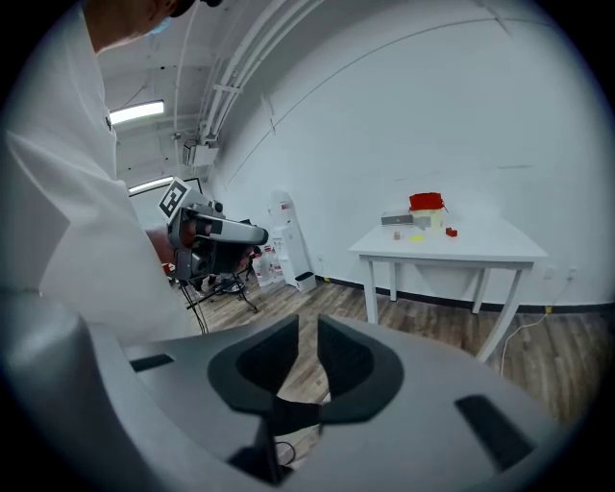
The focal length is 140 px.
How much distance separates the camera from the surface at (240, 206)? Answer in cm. 281 centimetres
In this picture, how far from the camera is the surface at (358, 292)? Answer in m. 1.44 metres
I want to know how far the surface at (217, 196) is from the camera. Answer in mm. 3759 millimetres
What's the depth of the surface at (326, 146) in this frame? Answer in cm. 116 centimetres
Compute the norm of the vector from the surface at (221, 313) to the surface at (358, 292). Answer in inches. 68 inches
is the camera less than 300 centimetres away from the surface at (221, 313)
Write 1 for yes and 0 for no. 1
